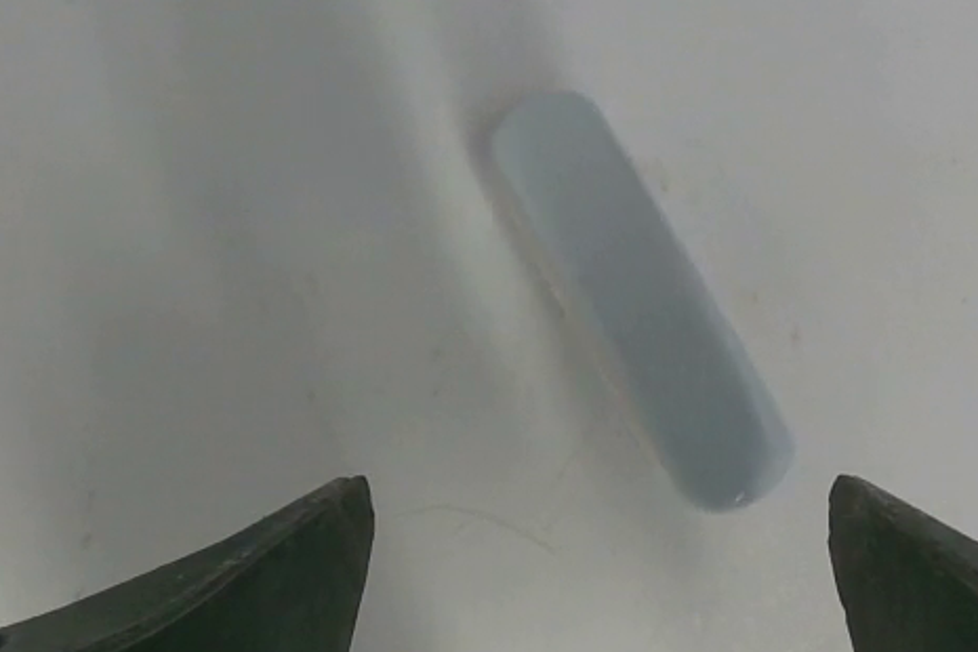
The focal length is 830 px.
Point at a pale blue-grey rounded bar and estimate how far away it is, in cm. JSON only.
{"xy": [703, 430], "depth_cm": 19.3}
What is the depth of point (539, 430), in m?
0.225
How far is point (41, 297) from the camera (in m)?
0.213
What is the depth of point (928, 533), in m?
0.111
